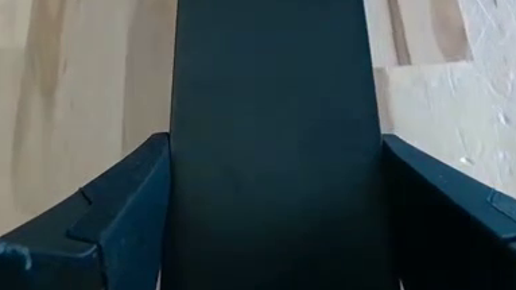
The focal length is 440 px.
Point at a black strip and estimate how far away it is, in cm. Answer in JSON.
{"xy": [276, 250], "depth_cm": 8.8}
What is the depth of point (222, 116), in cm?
10.2
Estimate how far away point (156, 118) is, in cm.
16.8
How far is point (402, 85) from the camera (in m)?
0.163
